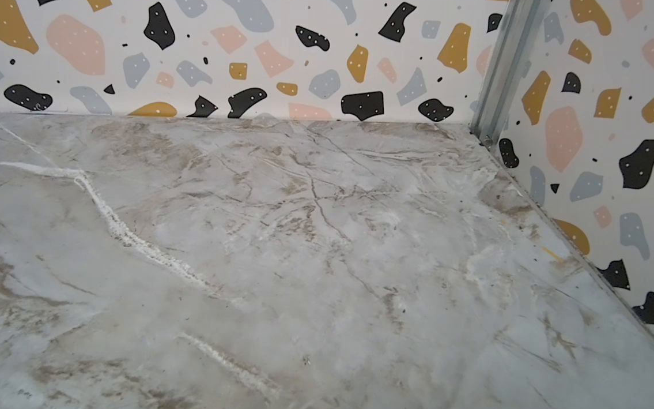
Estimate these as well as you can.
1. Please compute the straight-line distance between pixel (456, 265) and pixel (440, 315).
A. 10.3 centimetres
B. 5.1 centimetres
B
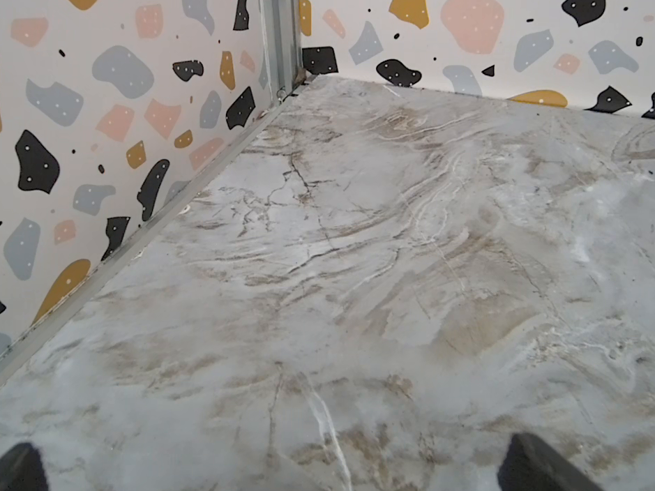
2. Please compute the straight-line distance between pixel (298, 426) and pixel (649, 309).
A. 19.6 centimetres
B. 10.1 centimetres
A
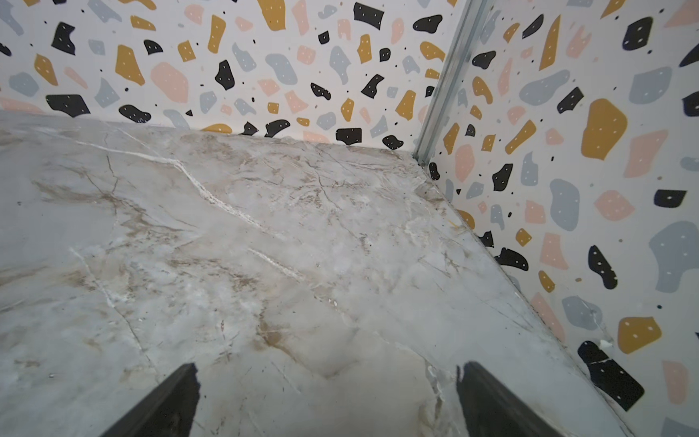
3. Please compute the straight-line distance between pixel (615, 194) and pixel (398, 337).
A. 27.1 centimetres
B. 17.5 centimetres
A
